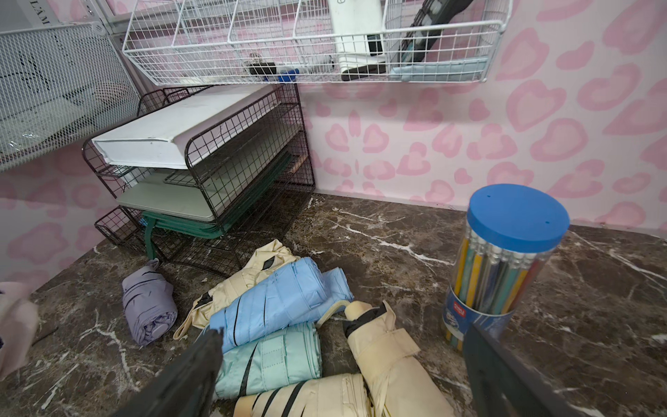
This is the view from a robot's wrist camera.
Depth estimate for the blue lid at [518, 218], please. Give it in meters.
0.189
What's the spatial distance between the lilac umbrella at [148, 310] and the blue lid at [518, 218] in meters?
0.498
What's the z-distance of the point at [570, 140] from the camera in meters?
0.392
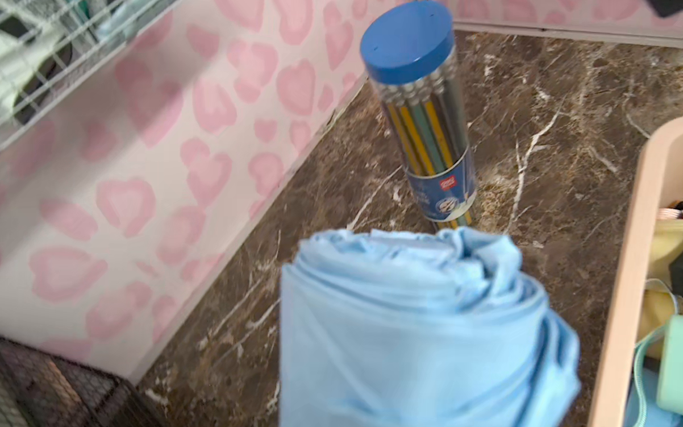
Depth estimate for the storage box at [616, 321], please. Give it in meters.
0.173
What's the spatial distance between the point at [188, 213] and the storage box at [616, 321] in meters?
0.474
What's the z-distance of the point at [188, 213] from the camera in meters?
0.512
